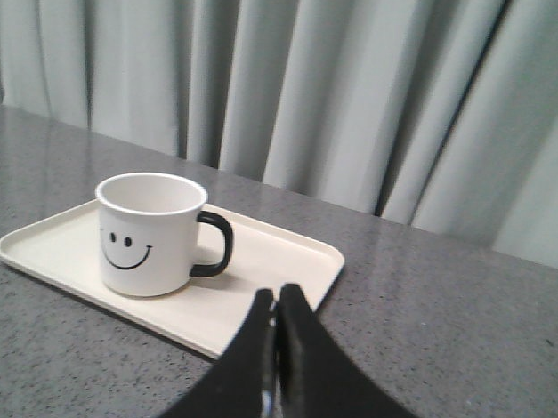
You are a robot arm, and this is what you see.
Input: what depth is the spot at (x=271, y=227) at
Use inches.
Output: 20.9 in
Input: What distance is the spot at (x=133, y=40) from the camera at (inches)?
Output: 27.9 in
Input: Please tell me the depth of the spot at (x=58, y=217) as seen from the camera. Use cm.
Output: 48.0 cm
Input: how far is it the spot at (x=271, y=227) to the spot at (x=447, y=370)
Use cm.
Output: 24.6 cm
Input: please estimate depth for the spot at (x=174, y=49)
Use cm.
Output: 69.9 cm
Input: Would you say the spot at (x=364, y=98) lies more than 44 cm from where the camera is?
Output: Yes
